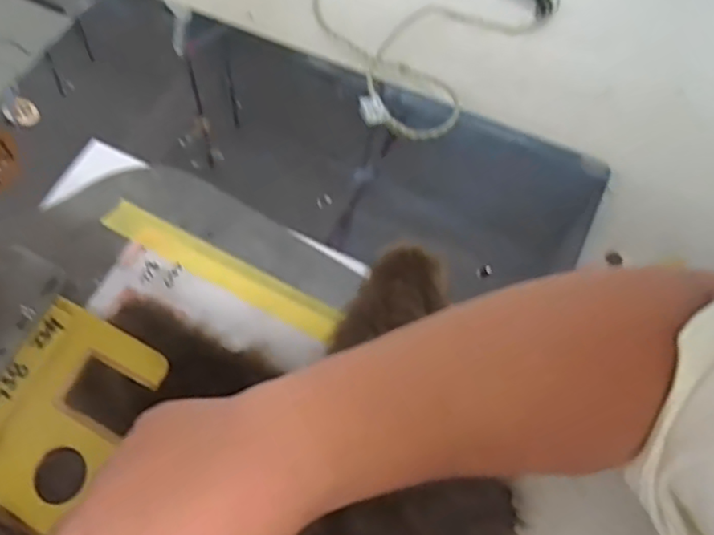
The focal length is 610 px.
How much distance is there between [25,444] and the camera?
34.3 centimetres

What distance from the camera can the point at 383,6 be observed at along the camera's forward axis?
0.554 meters

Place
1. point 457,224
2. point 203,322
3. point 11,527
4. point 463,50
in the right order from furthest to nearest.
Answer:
point 463,50 → point 457,224 → point 203,322 → point 11,527

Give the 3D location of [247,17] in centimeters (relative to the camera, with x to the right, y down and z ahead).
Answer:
(-10.1, -22.9, 53.7)

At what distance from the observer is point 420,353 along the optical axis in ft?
0.961

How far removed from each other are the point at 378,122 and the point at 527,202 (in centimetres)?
12.4

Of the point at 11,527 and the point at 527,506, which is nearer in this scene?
the point at 11,527

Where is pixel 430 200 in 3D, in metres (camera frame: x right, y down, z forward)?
(0.049, -0.049, 0.447)

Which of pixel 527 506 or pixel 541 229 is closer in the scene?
pixel 527 506

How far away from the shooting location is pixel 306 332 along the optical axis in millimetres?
397

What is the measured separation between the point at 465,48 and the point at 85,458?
436 millimetres

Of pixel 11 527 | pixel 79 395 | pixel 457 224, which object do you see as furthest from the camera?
pixel 457 224

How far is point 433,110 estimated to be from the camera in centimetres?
48.3

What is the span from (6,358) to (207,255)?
0.148 m

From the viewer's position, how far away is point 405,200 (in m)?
0.448

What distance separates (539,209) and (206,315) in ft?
0.797

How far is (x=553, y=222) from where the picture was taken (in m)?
0.450

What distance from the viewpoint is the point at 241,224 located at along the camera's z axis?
16.84 inches

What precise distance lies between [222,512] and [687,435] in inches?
8.40

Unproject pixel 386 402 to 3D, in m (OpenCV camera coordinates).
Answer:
(0.011, 0.060, 0.280)

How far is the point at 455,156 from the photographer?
0.463 m

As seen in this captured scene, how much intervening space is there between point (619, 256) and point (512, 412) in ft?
0.695
